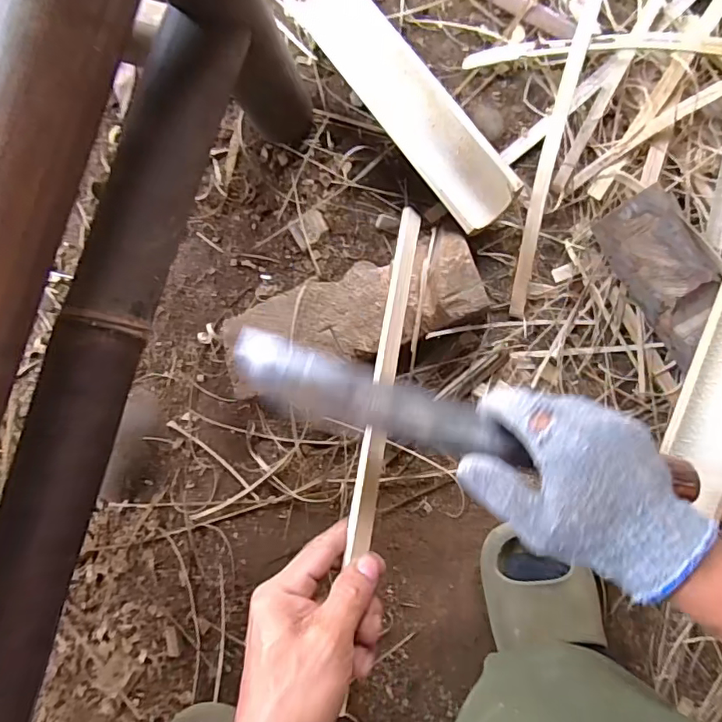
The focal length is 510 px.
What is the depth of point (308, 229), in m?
0.610
